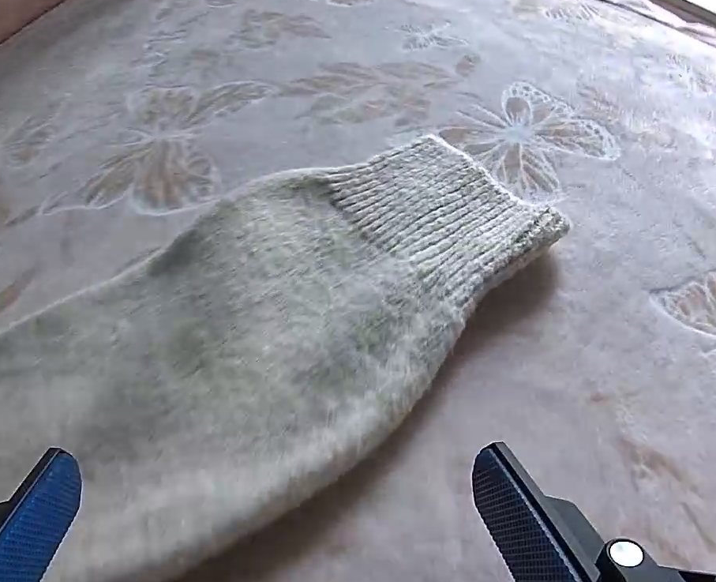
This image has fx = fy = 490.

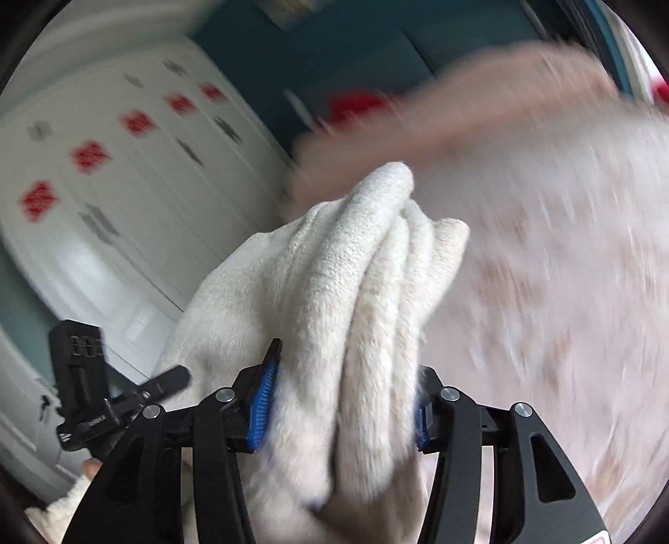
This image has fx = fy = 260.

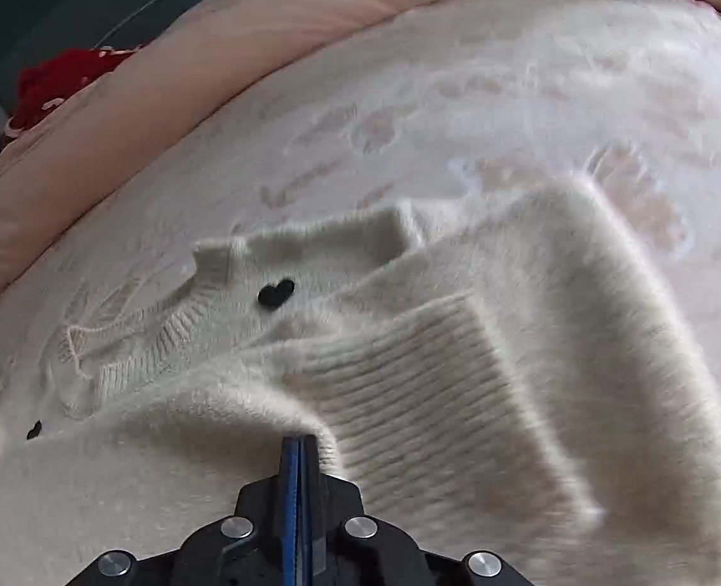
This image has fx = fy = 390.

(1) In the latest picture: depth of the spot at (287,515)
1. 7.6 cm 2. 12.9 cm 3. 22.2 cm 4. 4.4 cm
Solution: 1
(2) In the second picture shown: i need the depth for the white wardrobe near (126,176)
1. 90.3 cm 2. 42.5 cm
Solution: 1
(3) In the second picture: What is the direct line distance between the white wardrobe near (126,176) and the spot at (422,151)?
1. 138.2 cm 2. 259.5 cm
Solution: 1
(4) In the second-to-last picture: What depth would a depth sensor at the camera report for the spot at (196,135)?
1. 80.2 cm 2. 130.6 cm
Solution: 2
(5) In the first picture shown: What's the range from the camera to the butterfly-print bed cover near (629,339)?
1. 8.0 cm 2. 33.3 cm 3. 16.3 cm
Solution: 3
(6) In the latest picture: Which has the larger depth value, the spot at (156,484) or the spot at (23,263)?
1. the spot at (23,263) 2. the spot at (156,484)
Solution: 1
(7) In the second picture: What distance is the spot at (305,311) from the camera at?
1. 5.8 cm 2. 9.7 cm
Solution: 2
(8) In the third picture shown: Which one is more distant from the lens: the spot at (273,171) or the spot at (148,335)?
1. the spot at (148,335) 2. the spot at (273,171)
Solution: 2
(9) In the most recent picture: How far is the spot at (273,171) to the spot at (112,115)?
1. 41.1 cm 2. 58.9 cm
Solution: 1
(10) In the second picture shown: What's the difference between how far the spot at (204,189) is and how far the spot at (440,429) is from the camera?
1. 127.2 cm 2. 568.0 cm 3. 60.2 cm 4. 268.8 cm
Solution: 1
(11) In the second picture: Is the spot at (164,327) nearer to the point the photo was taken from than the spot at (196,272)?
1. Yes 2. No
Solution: 1
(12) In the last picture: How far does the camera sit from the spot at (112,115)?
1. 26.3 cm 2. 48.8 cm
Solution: 2
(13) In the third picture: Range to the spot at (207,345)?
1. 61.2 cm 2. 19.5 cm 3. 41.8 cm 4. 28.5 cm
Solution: 2
